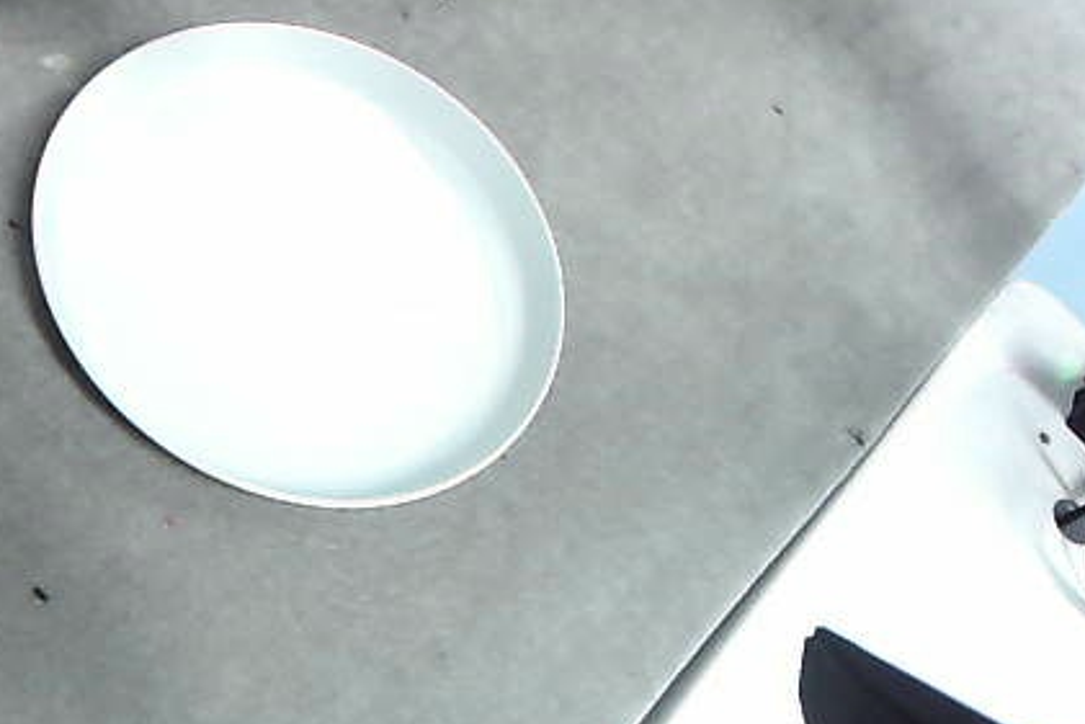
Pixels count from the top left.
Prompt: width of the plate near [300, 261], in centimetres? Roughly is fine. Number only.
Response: 19

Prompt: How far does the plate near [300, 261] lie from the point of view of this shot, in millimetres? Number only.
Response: 411

